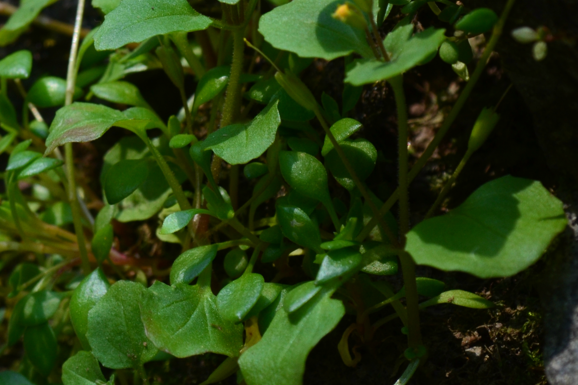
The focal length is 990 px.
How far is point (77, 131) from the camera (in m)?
0.12
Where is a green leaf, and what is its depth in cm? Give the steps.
Location: (490, 229)
Endpoints: (412, 255), (562, 207)
Size in pixels = sqrt((562 - 412)^2 + (255 - 207)^2) = 157 px
Physical size: about 1.6 cm
Distance = focal length * physical size / size in pixels = 990 * 1.6 / 157 = 10.1 cm
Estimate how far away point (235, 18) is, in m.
0.12
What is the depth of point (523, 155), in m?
0.13
